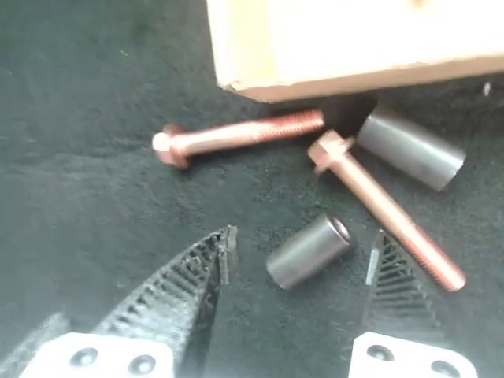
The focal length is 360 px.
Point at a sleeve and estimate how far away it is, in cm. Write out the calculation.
Location: (315, 250)
Edge pixels: (295, 233), (321, 269)
Span in pixels = sqrt((321 - 295)**2 + (269 - 233)**2) = 44 px
True span ~ 1.7 cm
Distance from the camera = focal length * true span / span in pixels = 360 * 1.7 / 44 = 13.9 cm
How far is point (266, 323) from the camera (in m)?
0.180
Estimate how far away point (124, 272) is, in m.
0.215
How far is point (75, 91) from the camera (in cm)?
20.8
